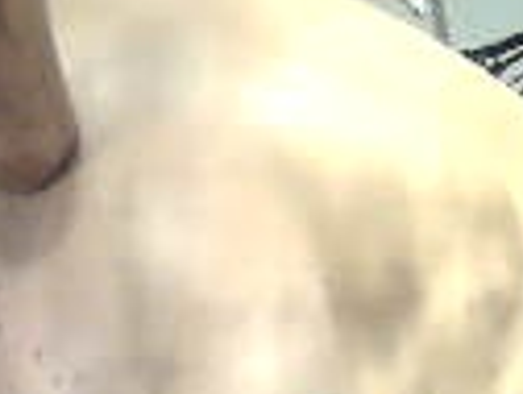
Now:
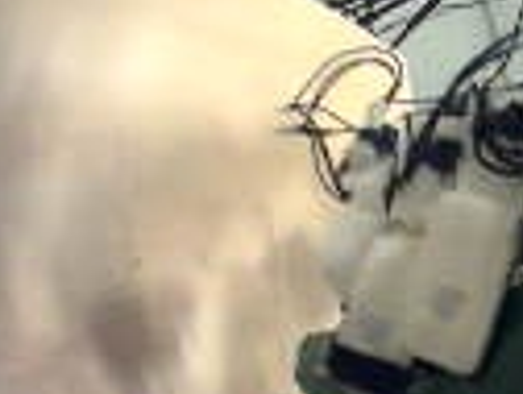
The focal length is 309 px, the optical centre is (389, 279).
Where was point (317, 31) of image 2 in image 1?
[469, 85]
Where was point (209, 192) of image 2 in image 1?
[391, 227]
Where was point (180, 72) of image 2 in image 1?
[366, 118]
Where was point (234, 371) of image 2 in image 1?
[395, 388]
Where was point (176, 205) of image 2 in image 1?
[365, 235]
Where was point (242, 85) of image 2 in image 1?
[416, 133]
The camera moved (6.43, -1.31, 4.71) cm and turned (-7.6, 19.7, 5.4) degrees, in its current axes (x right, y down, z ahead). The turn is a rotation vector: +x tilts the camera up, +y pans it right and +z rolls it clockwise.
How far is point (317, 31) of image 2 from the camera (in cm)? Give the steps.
In image 1: (469, 85)
Lens distortion: too large to triangulate
Depth ≈ 45.1 cm
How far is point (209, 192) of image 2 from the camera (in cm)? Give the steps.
In image 1: (391, 227)
Lens distortion: too large to triangulate
Depth ≈ 30.6 cm
